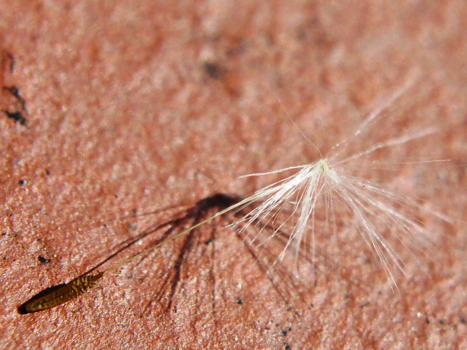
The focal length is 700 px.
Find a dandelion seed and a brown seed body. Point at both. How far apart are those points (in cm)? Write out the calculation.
Dandelion seed: at (304, 210), depth ~ 2.9 cm
Brown seed body: at (60, 294), depth ~ 2.7 cm
Difference across the image ~ 1.0 cm
Depth difference = 2.9 - 2.7 = 0.2 cm
Total distance = sqrt(difference across the image**2 + depth difference**2) = sqrt(1.0**2 + 0.2**2) = 1.0 cm
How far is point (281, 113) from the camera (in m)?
0.031
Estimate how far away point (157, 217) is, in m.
0.029
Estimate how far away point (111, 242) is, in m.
0.028
